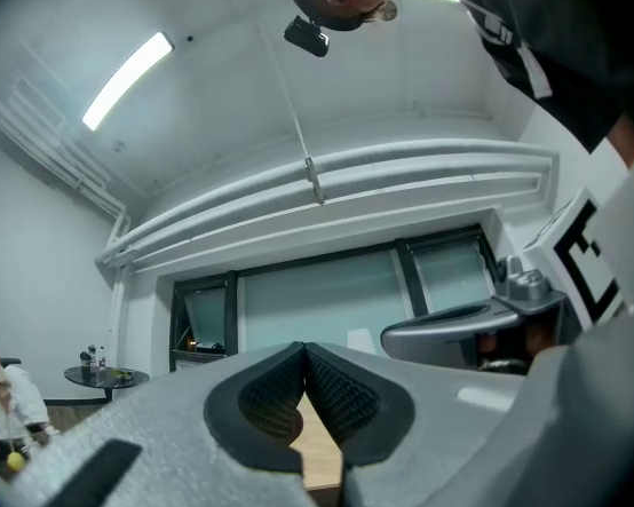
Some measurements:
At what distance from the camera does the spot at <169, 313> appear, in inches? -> 65.2 in
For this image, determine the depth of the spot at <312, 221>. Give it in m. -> 1.452 m
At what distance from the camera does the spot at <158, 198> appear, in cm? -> 202.0 cm
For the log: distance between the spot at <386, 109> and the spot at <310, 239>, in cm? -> 187.6 cm
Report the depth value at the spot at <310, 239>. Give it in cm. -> 139.7 cm
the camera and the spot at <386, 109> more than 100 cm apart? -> yes
